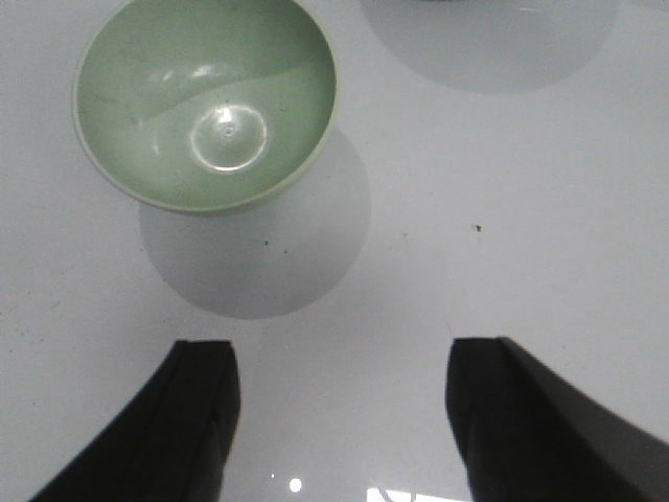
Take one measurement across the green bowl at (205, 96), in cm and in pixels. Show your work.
Physical size: about 13.2 cm
Edges: (74, 106), (333, 106)
Size in the image = 333 - 74 = 259 px
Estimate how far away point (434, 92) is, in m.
0.33
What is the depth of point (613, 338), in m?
0.28
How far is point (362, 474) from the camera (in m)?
0.27
